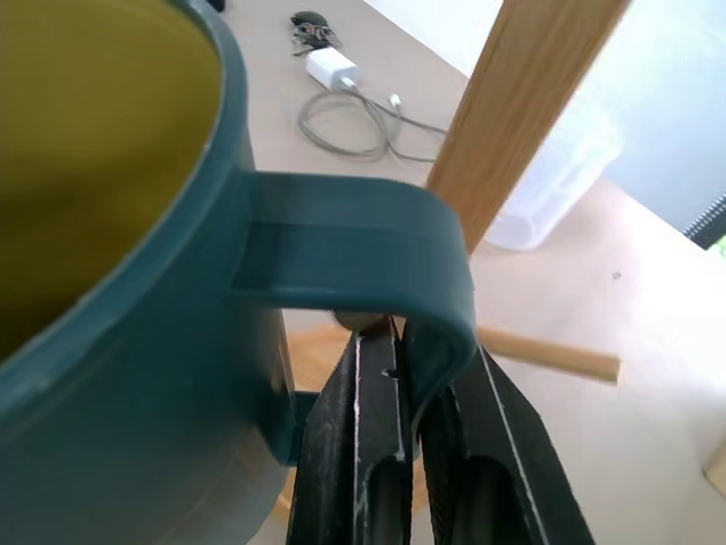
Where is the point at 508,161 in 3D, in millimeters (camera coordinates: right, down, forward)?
(35, -26, 105)

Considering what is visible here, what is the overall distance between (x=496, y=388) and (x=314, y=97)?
1.482ft

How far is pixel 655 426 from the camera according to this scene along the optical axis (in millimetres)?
316

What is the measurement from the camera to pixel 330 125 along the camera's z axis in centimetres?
44.6

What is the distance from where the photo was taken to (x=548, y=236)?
0.424 m

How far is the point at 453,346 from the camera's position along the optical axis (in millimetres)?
60

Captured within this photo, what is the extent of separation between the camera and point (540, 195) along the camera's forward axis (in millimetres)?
346

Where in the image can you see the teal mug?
[126,203]

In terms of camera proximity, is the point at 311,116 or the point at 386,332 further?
the point at 311,116

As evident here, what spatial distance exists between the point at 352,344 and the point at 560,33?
74mm

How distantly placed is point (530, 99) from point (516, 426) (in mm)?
69

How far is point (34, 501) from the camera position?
0.043 m

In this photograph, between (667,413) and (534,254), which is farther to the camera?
(534,254)

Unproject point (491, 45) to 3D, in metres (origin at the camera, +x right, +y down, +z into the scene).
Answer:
(0.028, -0.048, 0.092)

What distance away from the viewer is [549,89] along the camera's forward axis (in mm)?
94

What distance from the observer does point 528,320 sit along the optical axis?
0.353m

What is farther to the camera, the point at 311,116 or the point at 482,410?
the point at 311,116

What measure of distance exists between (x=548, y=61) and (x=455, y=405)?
73 millimetres
